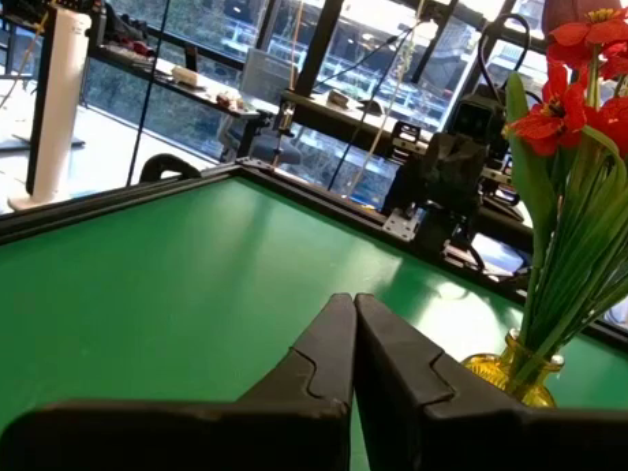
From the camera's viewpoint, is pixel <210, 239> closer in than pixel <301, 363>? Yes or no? no
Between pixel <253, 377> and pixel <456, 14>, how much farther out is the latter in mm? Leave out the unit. 691
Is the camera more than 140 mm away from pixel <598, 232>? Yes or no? yes
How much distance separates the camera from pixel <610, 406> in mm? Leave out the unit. 535
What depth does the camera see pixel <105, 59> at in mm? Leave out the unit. 2058
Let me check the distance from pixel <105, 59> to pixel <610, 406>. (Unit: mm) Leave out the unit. 2283
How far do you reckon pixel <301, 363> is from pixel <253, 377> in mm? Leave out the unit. 305
